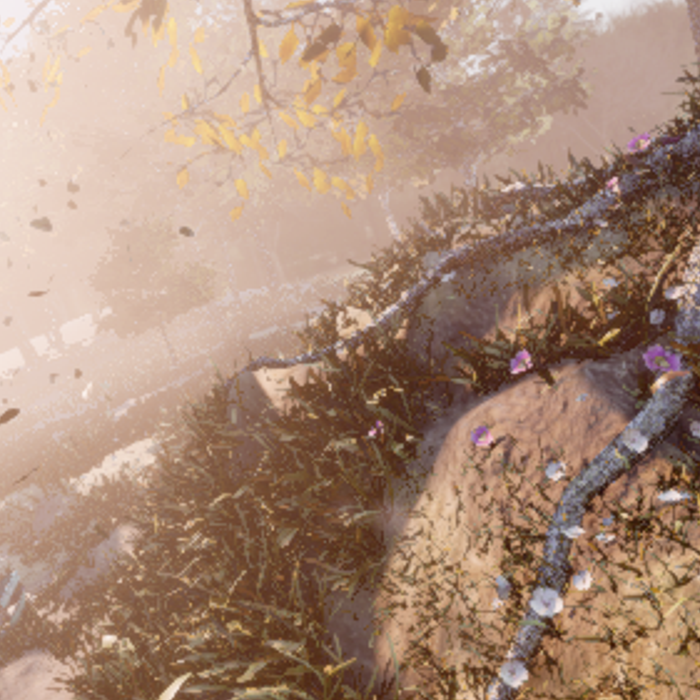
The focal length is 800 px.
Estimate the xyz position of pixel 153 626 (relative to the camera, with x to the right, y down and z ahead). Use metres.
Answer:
(-3.60, 5.02, 13.72)

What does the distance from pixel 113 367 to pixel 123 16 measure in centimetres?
2817

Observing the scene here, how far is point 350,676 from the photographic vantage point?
10.1 metres

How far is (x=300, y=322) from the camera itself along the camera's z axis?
51.3 meters

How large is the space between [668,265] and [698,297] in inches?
20.7

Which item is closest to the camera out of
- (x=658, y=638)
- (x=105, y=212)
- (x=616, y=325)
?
(x=658, y=638)

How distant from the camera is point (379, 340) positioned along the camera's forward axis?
12.9m

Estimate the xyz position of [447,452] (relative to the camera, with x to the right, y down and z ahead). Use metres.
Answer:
(1.16, 1.36, 10.59)

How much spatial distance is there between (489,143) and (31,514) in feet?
109

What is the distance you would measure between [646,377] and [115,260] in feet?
123

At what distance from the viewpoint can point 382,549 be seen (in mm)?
10801

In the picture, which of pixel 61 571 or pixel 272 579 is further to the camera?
pixel 61 571

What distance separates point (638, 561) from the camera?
302 inches

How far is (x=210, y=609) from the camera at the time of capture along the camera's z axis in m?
12.6

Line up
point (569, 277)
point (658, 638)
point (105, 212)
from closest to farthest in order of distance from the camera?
point (658, 638), point (569, 277), point (105, 212)

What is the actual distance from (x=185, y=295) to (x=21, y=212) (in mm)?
31978

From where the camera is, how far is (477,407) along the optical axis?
35.7 feet

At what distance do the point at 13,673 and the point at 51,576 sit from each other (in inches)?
160

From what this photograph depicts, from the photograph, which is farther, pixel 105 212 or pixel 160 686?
pixel 105 212

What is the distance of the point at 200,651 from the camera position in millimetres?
12338

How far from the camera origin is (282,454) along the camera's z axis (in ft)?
41.5

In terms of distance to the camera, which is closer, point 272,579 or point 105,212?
point 272,579

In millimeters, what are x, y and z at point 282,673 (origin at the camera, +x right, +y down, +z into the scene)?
(-921, 4228, 10094)
